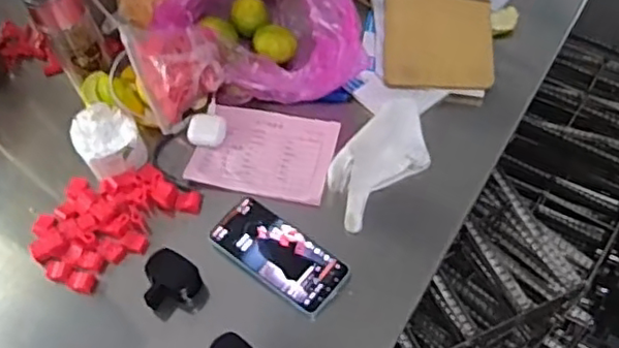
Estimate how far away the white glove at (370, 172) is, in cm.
79.8
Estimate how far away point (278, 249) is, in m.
0.748
